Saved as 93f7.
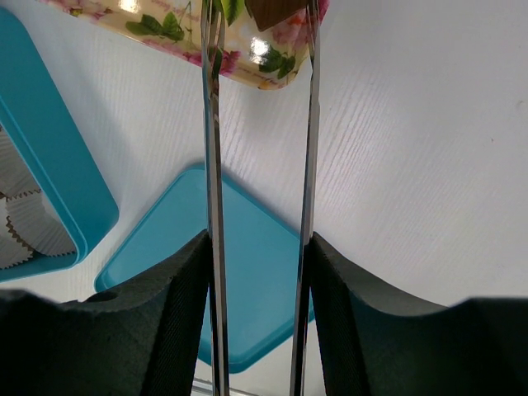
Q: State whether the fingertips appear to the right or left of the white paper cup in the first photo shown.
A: Right
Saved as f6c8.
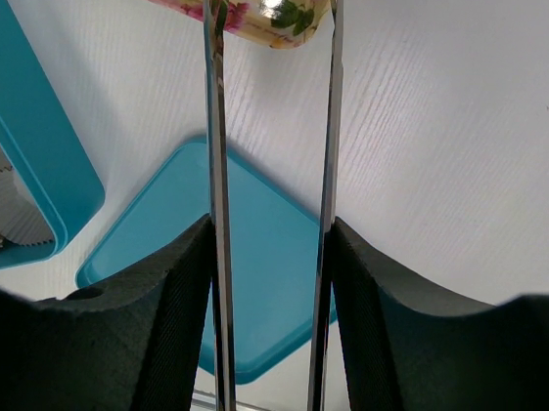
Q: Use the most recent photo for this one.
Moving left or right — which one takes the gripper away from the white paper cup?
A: Right
